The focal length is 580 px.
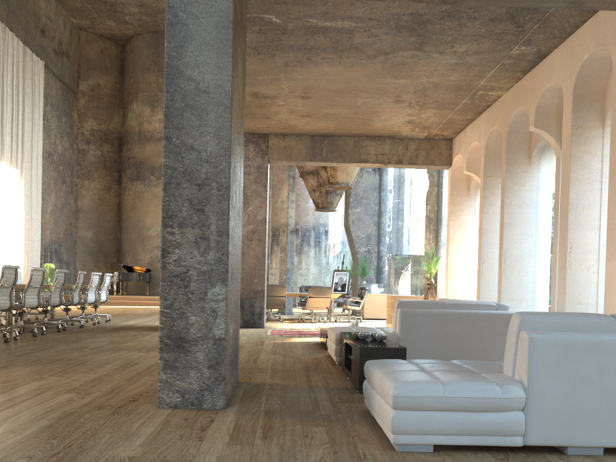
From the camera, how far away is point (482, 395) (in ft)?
9.29

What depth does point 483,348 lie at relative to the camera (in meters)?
6.15

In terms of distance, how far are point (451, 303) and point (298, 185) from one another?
1925 cm

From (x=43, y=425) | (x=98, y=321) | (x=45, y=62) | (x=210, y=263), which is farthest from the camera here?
(x=45, y=62)

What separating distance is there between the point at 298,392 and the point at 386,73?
17.8 ft

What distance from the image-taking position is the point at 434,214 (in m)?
16.1

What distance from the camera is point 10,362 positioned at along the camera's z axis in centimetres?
566

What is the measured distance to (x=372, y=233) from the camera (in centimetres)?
1816

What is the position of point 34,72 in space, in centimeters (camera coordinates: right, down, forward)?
(-948, -544, 2075)

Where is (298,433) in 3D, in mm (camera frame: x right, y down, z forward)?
(-51, 1129, 3139)

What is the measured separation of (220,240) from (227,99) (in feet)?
3.03

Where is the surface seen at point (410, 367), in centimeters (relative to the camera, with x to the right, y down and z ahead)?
(59, 79, 330)

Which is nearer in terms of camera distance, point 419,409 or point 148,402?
point 419,409

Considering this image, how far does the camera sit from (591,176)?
691 centimetres

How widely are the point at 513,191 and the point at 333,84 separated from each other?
3.14 meters

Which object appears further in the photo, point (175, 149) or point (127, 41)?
point (127, 41)

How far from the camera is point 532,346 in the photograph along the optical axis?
2.89 meters

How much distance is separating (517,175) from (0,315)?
9558mm

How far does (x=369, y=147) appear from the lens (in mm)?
11803

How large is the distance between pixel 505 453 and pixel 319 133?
9.34 m

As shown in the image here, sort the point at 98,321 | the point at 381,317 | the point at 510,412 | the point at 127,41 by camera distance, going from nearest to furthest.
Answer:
the point at 510,412, the point at 98,321, the point at 381,317, the point at 127,41

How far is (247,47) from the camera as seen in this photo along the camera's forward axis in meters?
7.70

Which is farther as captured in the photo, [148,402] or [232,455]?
[148,402]
